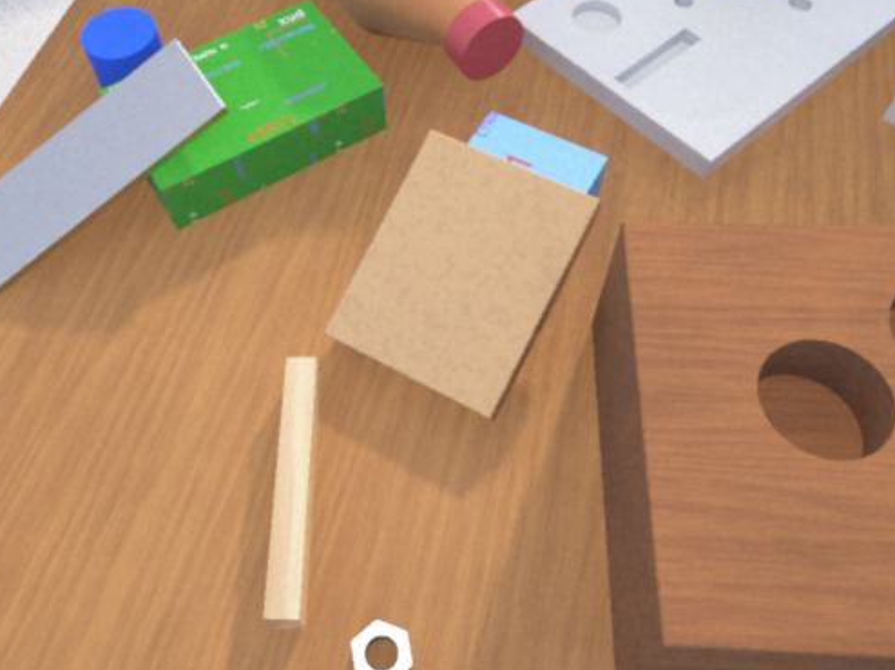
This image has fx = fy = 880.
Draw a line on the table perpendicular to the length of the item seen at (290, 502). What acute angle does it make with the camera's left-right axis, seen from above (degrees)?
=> 2 deg
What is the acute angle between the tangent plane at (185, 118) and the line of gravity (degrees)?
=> 71 deg
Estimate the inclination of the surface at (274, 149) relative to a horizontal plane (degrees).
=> 89 deg
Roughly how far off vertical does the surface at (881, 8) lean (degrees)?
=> 90 deg
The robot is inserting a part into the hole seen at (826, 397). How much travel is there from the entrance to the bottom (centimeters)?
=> 2.2 cm
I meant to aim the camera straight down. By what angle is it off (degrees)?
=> 29 deg
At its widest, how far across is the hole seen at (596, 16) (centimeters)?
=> 2.2 cm
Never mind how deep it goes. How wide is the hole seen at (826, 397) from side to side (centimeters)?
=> 3.6 cm
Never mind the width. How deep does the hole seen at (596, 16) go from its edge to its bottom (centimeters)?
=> 0.6 cm
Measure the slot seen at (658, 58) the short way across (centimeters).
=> 0.9 cm
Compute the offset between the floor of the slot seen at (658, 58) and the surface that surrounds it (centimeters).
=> 0.7 cm
